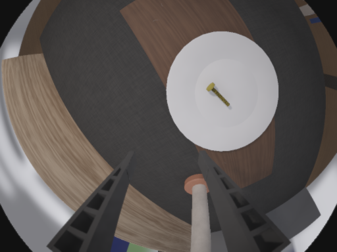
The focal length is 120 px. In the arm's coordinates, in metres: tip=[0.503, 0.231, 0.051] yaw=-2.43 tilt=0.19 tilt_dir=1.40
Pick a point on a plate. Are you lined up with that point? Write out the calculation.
Plate: at (233, 80)
Going straight down, the gripper lands at: (175, 117)
Offset right in the image: about 0.113 m
Offset up in the image: about 0.082 m
Image right, in the arm's axes = (cos(yaw), sin(yaw)) = (cos(-2.43), sin(-2.43)) = (-0.757, -0.653)
Image up, in the arm's axes = (-sin(yaw), cos(yaw)) = (0.653, -0.757)
Move = offset right * image right + offset up * image up = 0.113 * (-0.757, -0.653) + 0.082 * (0.653, -0.757) = (-0.032, -0.136) m
Target = tip + move = (0.503, 0.231) + (-0.032, -0.136) = (0.471, 0.095) m
Length of the move = sqrt((-0.032)^2 + (-0.136)^2) = 0.140 m
Lined up (within 0.02 m)? 0.140 >= 0.02, so no
